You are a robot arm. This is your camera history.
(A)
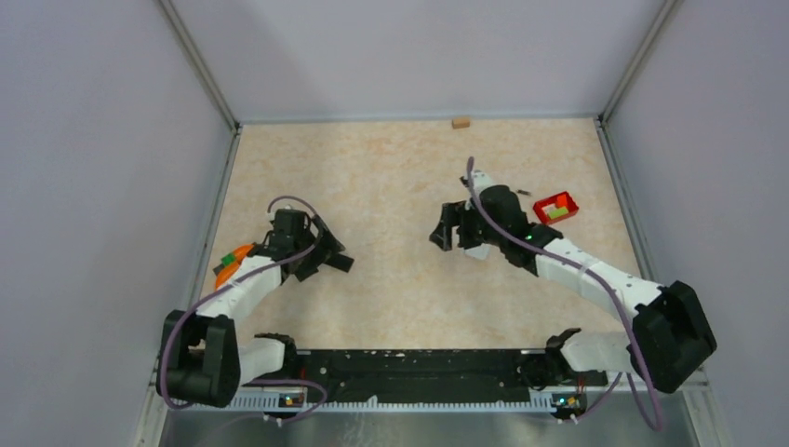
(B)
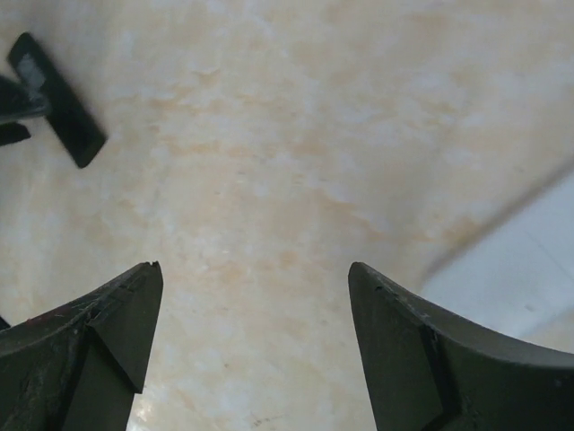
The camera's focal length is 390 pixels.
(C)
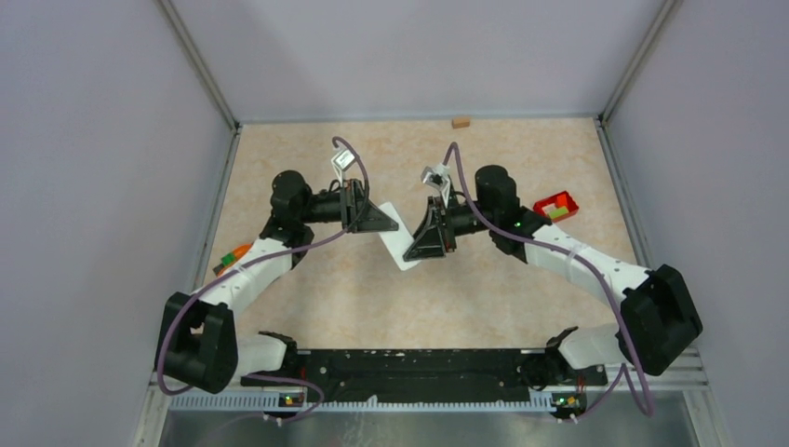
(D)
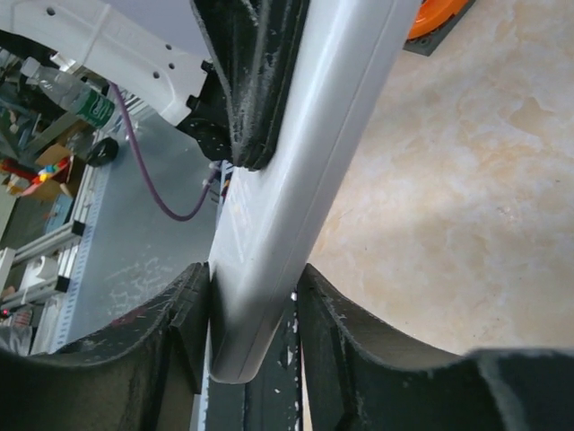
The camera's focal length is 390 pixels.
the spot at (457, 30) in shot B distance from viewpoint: 9.5 inches
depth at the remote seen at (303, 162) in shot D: 3.5 inches
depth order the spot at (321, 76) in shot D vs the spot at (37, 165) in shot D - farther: The spot at (37, 165) in shot D
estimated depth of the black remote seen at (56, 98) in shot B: 13.5 inches
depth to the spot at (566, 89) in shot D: 13.6 inches
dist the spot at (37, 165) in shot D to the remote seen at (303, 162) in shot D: 133.7 inches
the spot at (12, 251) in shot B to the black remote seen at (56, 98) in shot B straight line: 6.6 inches
